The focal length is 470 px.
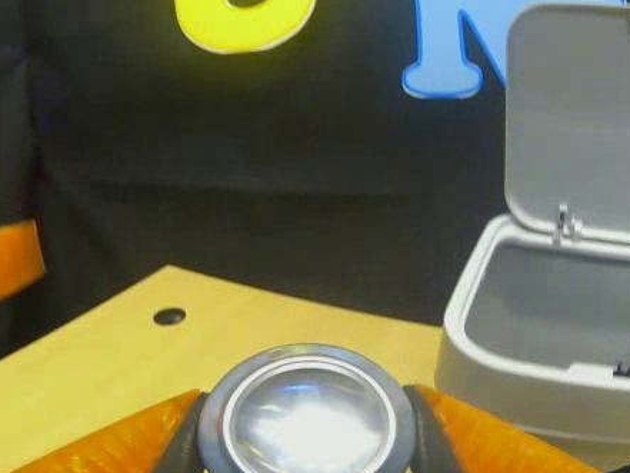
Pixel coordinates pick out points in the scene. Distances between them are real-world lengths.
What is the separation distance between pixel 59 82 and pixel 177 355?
67.6 centimetres

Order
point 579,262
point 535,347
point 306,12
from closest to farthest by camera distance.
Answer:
point 579,262 → point 535,347 → point 306,12

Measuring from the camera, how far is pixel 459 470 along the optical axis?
91 millimetres

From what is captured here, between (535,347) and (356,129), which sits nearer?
(535,347)

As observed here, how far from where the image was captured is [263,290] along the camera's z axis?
0.82 metres

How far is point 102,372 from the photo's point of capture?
0.56 meters

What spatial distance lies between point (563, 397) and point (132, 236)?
2.861 ft

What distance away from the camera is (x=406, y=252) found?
26.54 inches

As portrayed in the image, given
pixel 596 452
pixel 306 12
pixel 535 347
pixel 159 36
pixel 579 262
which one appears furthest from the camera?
pixel 159 36

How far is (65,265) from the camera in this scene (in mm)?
1026

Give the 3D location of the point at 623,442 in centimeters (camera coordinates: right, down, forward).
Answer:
(16.3, 12.9, 17.7)

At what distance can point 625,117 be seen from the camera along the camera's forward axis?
26.5 centimetres

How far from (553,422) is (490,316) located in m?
0.20

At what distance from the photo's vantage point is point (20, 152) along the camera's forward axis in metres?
0.85

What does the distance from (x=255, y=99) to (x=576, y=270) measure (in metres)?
0.52

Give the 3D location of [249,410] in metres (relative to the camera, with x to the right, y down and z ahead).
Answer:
(-0.018, 0.056, 0.119)

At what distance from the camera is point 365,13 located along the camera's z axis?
21.29 inches

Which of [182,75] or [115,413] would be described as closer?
[115,413]

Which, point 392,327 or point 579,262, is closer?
point 579,262

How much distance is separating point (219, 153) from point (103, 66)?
31.5 centimetres

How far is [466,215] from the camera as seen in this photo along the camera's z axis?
61.3 cm

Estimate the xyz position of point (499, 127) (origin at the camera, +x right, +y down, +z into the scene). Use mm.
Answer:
(241, -157, 542)

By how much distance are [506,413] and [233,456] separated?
0.16 meters
